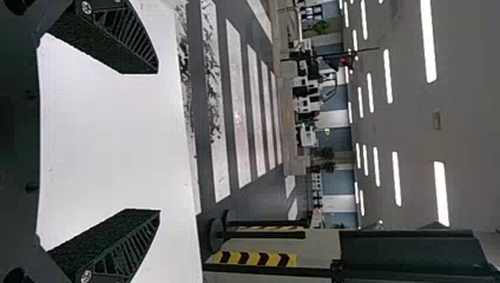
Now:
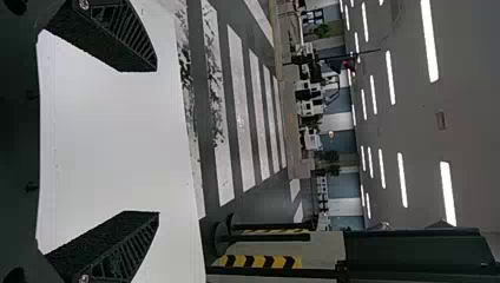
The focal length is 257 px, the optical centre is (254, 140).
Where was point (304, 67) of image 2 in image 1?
[302, 64]
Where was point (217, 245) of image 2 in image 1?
[212, 241]
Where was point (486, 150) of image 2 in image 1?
[480, 151]
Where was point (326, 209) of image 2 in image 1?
[320, 205]
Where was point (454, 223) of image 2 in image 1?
[447, 223]
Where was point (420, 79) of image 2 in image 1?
[417, 79]
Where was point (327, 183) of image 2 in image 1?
[322, 179]
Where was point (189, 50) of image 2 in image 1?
[187, 44]
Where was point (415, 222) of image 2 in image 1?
[408, 220]
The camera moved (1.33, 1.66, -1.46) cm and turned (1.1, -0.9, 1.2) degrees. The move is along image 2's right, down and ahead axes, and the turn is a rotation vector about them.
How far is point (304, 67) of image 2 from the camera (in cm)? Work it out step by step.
Same point in image 1: (302, 64)
Lens distortion: small
Without the rotation = (302, 64) rotated by (-1.1, 0.9, -1.2) degrees = (304, 68)
Shift in y = 68 - 67 = 1 px, too small to triangulate
Depth ~ 902.9 cm
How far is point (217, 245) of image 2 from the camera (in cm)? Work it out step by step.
Same point in image 1: (212, 241)
Lens distortion: small
Without the rotation = (212, 241) rotated by (-1.1, 0.9, -1.2) degrees = (218, 247)
Shift in y = 247 - 245 = 2 px, too small to triangulate
Depth ~ 240.8 cm
